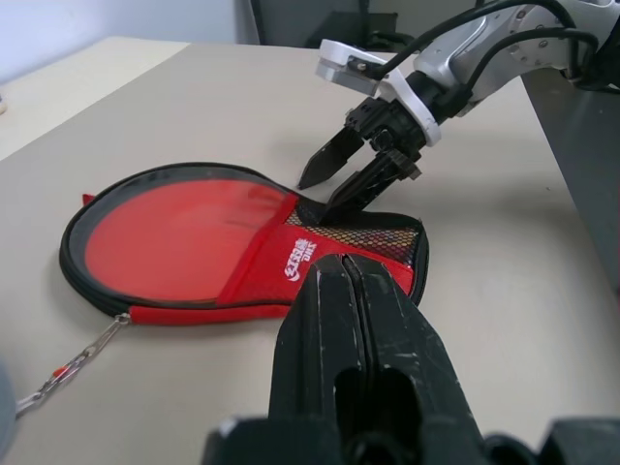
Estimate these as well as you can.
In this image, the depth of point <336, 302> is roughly 70 mm.
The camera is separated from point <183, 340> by 258 mm.
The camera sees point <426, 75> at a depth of 293 mm.
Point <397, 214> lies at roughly 324 mm from the camera.
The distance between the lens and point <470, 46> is 275 mm.
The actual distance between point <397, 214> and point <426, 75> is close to 112 mm.
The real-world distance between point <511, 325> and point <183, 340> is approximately 227 mm.
